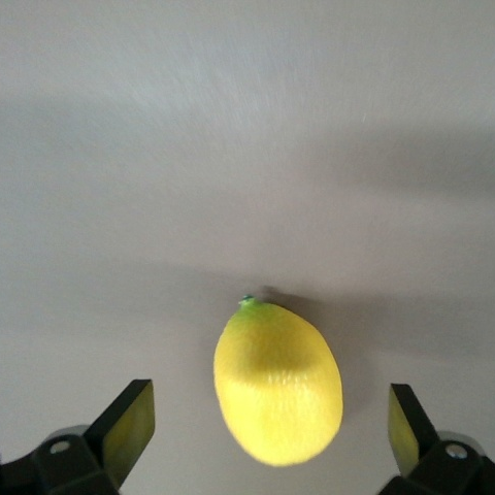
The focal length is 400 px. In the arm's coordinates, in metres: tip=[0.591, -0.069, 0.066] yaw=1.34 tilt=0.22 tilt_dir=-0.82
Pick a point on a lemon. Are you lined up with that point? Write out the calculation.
Lemon: at (278, 383)
Where the gripper would land: (277, 384)
Gap right in the picture ~ 0.001 m
Gap up in the picture ~ 0.000 m
Picture right, in the arm's axes = (cos(yaw), sin(yaw)) = (cos(1.34), sin(1.34)) = (0.229, 0.973)
Picture up, in the arm's axes = (-sin(yaw), cos(yaw)) = (-0.973, 0.229)
Move = gap right * picture right + gap up * picture up = 0.001 * (0.229, 0.973) + 0.000 * (-0.973, 0.229) = (0.000, 0.001) m
New position = tip + move = (0.591, -0.069) + (0.000, 0.001) = (0.591, -0.068) m
Distance to move = sqrt(0.000**2 + 0.001**2) = 0.001 m
Lined up (within 0.02 m)? 0.001 < 0.02, so yes
